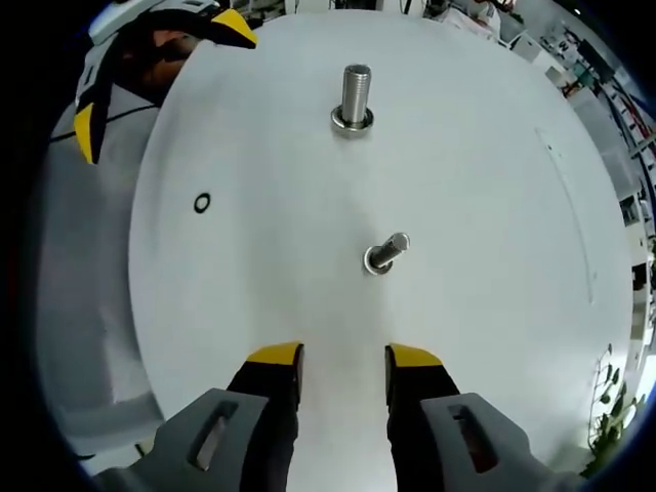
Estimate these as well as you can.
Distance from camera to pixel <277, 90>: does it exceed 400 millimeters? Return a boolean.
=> false
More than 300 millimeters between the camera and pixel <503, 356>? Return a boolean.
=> false
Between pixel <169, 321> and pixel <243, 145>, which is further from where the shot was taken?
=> pixel <243, 145>
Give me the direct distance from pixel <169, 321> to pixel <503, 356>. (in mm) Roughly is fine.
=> 292 millimeters
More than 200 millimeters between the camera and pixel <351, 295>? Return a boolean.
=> false
